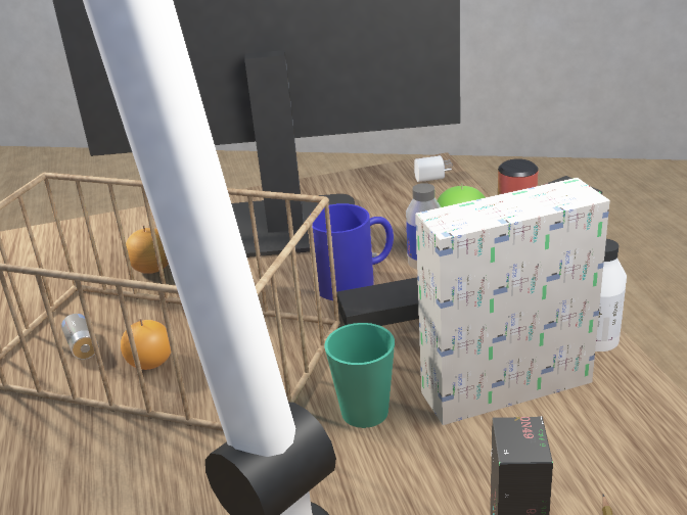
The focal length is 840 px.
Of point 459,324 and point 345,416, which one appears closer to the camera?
point 459,324

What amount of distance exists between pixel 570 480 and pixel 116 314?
0.63 metres

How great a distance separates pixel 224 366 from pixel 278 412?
62 mm

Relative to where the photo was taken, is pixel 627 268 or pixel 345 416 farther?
pixel 627 268

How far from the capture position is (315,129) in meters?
1.23

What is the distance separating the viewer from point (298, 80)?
1.19 meters

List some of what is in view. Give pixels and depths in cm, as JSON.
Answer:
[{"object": "mug", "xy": [348, 247], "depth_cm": 107.6}, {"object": "monitor", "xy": [289, 83], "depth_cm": 118.9}, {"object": "cup", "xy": [361, 379], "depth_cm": 85.5}, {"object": "battery", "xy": [78, 336], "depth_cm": 103.2}]

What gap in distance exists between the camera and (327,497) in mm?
818

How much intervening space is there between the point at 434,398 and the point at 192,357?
1.035ft

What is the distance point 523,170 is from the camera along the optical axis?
3.652 ft

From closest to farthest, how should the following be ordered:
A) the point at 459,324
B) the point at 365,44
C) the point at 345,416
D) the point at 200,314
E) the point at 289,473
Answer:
the point at 200,314 → the point at 289,473 → the point at 459,324 → the point at 345,416 → the point at 365,44

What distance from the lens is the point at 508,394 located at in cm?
90.3

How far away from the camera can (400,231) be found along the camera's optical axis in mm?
1271

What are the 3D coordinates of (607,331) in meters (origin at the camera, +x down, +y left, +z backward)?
(0.086, -0.306, -0.968)

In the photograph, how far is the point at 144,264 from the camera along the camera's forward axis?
3.880 ft

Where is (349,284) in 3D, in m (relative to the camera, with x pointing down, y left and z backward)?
(0.036, -0.007, -1.103)

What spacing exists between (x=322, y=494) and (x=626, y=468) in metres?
0.30

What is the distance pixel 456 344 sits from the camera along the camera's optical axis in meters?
0.85
